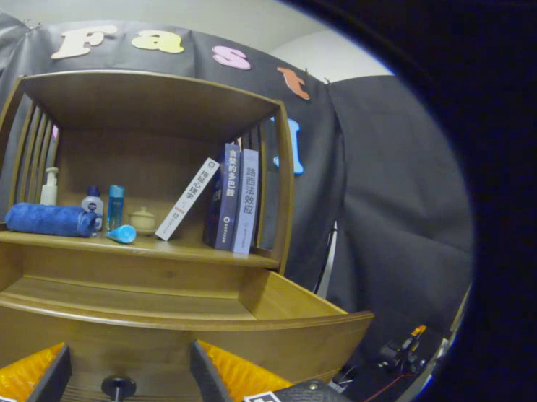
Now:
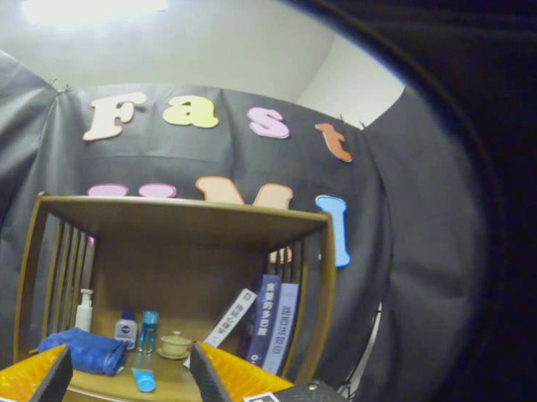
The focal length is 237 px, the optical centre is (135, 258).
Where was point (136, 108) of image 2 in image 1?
[106, 36]
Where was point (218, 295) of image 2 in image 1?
[178, 179]
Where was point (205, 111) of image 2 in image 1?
[172, 42]
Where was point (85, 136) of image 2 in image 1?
[53, 56]
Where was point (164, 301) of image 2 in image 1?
[127, 184]
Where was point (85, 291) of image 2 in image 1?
[50, 170]
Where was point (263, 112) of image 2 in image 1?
[228, 50]
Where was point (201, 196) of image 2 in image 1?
hidden
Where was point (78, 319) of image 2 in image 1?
[43, 197]
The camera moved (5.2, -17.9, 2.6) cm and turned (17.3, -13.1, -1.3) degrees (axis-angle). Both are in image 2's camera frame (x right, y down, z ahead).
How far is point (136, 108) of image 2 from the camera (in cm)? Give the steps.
Match in image 1: (106, 36)
Lens distortion: too large to triangulate
Depth ≈ 91.8 cm
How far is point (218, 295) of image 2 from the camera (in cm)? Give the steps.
Match in image 1: (178, 179)
Lens distortion: too large to triangulate
Depth ≈ 62.9 cm
